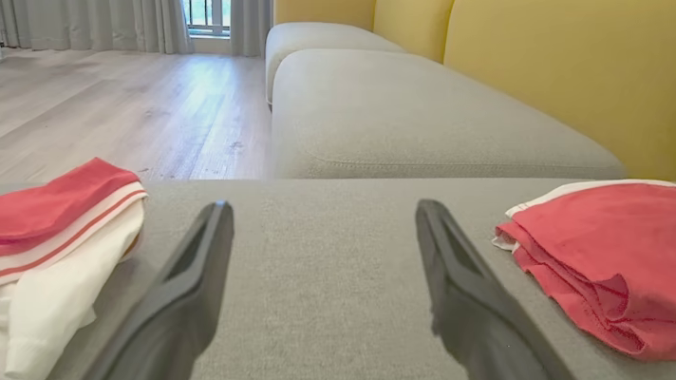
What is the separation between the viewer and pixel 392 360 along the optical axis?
258 mm

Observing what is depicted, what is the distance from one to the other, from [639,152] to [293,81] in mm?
754

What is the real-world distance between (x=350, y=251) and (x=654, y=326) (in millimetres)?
192

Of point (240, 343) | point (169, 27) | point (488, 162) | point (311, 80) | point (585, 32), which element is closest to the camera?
point (240, 343)

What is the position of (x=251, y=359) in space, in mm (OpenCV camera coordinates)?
(-47, 92, 252)

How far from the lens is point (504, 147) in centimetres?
74.8

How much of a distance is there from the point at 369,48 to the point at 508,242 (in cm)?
154.0

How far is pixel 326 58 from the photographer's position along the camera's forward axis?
138.8cm

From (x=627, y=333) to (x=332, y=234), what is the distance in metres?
0.205

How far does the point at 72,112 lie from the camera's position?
77.40 inches

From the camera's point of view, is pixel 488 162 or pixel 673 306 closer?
pixel 673 306

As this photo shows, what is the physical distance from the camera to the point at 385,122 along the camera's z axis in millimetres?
794

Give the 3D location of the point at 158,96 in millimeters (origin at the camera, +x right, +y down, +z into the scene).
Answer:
(-916, -478, 2320)

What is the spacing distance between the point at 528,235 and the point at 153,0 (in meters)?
3.758

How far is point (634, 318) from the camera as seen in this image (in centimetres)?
26.9

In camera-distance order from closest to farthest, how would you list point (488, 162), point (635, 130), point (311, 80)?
point (488, 162) → point (635, 130) → point (311, 80)

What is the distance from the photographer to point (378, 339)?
0.886 feet

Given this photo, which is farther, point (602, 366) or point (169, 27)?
point (169, 27)

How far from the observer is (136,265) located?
0.319 m

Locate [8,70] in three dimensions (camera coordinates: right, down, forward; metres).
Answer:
(-1.939, -0.701, 2.604)

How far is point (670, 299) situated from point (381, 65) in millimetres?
1113

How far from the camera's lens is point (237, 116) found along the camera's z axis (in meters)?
2.109

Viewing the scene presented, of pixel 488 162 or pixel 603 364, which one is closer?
pixel 603 364
